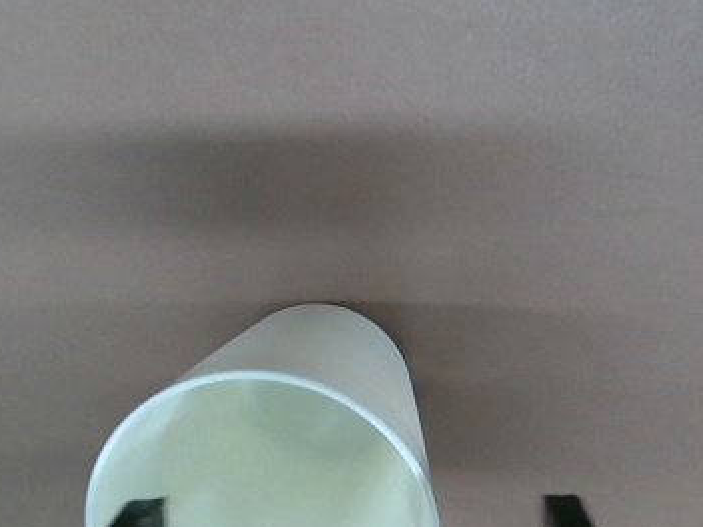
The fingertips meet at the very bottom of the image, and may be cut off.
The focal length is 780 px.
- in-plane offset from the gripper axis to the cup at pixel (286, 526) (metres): 0.021 to the left; 0.023 down
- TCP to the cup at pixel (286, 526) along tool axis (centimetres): 4.2
